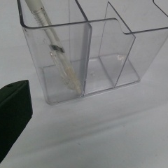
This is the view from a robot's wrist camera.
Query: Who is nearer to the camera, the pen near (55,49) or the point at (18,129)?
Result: The point at (18,129).
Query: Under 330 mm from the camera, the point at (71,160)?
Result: Yes.
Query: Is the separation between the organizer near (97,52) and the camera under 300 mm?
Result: Yes.
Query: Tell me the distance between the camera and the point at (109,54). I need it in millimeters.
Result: Roughly 133 mm.
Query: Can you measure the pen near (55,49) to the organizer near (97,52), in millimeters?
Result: Roughly 36 mm.
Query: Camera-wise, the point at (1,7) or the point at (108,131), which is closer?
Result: The point at (108,131).
